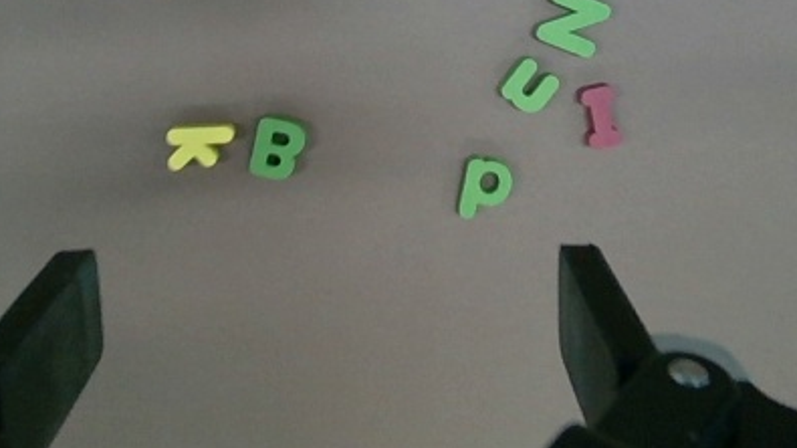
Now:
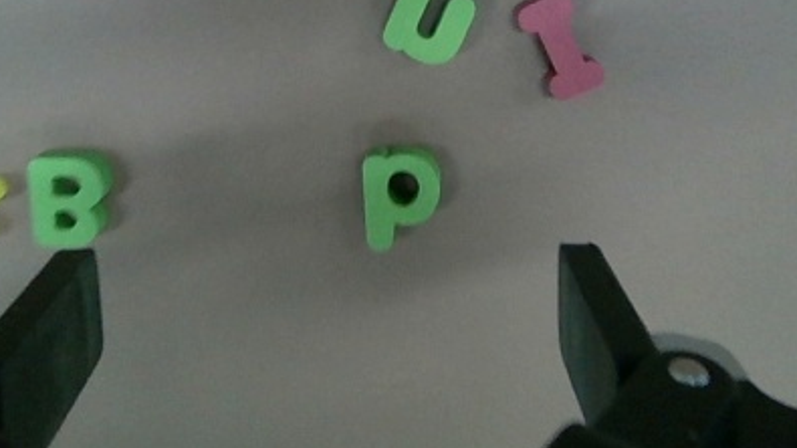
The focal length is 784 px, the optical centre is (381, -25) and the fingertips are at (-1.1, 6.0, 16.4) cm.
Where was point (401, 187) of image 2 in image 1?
[486, 182]
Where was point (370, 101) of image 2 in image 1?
[481, 125]
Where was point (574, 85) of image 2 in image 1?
[603, 142]
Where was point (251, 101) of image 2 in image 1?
[408, 110]
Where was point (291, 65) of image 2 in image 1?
[439, 93]
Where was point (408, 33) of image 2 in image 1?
[517, 90]
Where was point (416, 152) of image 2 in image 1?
[502, 162]
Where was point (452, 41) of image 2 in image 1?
[541, 101]
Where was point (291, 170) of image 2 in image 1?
[421, 157]
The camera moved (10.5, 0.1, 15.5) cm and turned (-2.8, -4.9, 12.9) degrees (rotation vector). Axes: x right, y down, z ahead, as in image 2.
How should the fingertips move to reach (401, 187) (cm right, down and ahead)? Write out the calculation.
Same point in image 1: (486, 182)
Lens distortion: small
With the camera's turn undone = (486, 182) rotated by (2.8, 4.9, -12.9) degrees = (593, 109)
Disparity in x = 593 - 401 = 192 px
Pixels from centre = 593 - 381 = 212 px
Depth = (focal length × move right - pixels from centre × move ahead) / disparity = (784 × 10.5 - 212 × 15.5) / 192 = (8232 - 3286) / 192 = 4946 / 192 = 25.8 cm
Right of the camera = (x - centre x) × depth / focal length = (401 - 381) × 25.8 / 784 = 0.7 cm
Down from the camera = (y - centre y) × depth / focal length = (187 - (-25)) × 25.8 / 784 = 7.0 cm
From the fingertips = (right, down, depth) - fingertips = (0.7, 7.0, 25.8) - (-1.1, 6.0, 16.4) = (1.8, 1.0, 9.4) cm
Between the fingers? no
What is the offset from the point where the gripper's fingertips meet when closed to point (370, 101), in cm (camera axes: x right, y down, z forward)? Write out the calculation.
Same point in image 1: (481, 125)
Lens distortion: small
With the camera's turn undone = (481, 125) rotated by (2.8, 4.9, -12.9) degrees = (576, 54)
Disparity in x = 576 - 370 = 206 px
Pixels from centre = 576 - 381 = 195 px
Depth = (focal length × move right - pixels from centre × move ahead) / disparity = (784 × 10.5 - 195 × 15.5) / 206 = (8232 - 3022.5) / 206 = 5209.5 / 206 = 25.3 cm
Right of the camera = (x - centre x) × depth / focal length = (370 - 381) × 25.3 / 784 = -0.4 cm
Down from the camera = (y - centre y) × depth / focal length = (101 - (-25)) × 25.3 / 784 = 4.1 cm
From the fingertips = (right, down, depth) - fingertips = (-0.4, 4.1, 25.3) - (-1.1, 6.0, 16.4) = (0.7, -1.9, 8.9) cm
Between the fingers? no
